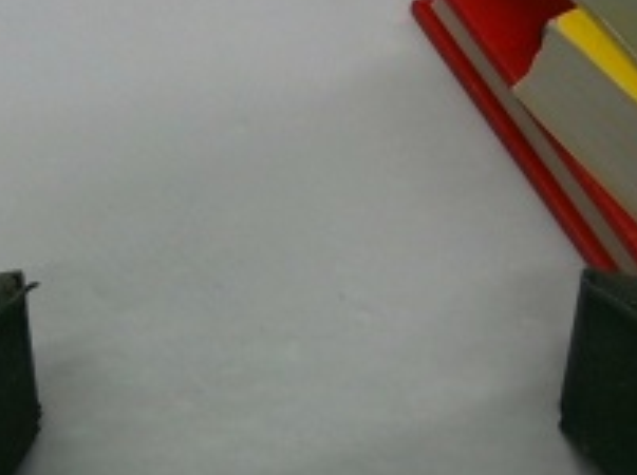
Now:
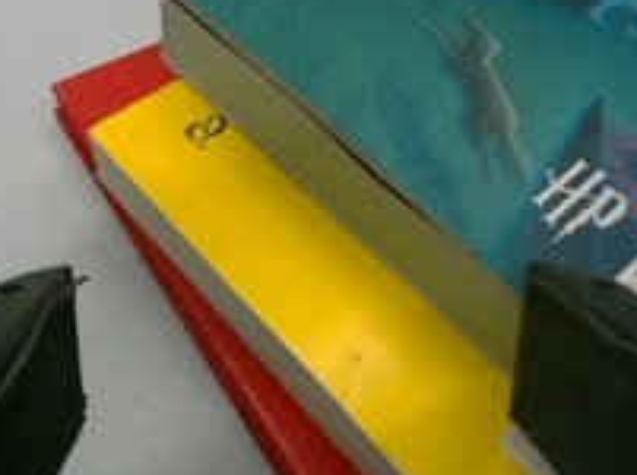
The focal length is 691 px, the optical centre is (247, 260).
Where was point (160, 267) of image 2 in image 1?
[596, 223]
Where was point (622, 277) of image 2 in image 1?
out of view
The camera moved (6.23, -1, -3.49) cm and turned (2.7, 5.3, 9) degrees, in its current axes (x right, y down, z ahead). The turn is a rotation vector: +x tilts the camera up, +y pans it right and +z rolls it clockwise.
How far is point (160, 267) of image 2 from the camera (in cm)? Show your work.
Match in image 1: (596, 223)
Lens distortion: small
Corrected for the turn = (596, 223) rotated by (-2.7, -5.3, -9) degrees = (511, 209)
Disparity in x = 511 - 160 = 351 px
Pixels from centre = 511 - 247 = 264 px
Depth = (focal length * move right - pixels from centre * move ahead) / disparity = (691 * 6.23 - 264 * (-3.49)) / 351 = (4304.93 - (-921.36)) / 351 = 5226.29 / 351 = 14.9 cm
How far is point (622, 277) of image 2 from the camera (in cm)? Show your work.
Match in image 1: out of view, so can't triangulate
Estimated depth ≈ 8.9 cm
